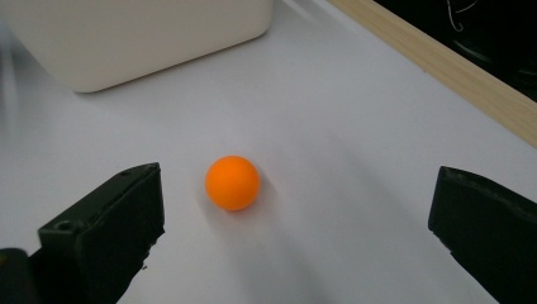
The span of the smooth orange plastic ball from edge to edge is 3.7 centimeters.
